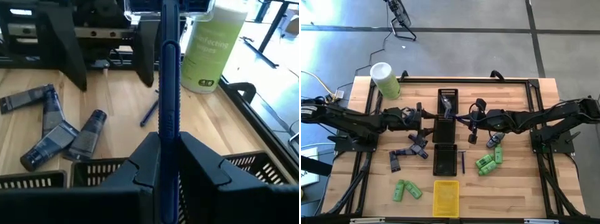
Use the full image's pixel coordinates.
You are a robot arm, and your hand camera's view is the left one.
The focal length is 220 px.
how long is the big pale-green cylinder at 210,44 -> About 8.2 inches, I think.
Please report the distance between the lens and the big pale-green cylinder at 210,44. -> I'd say 18.8 inches.
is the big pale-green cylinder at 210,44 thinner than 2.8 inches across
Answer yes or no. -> no
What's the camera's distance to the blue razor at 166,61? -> 4.0 inches from the camera.
